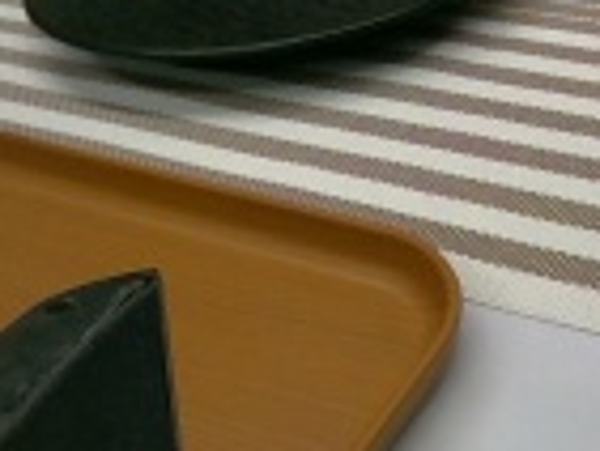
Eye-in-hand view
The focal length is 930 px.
The picture puts the spot at [146, 236] at a depth of 0.274 m.
The camera is separated from the spot at [423, 82] by 0.326 m.
Comparing how far the spot at [325, 440] and the spot at [517, 117] are from the camera, the nearer is the spot at [325, 440].
Along the camera's viewing axis, the spot at [359, 325] is 0.225 m out.
In camera coordinates, the spot at [295, 389] has a depth of 0.212 m.
In this image, the depth of the spot at [227, 414] is roughly 0.210 m.
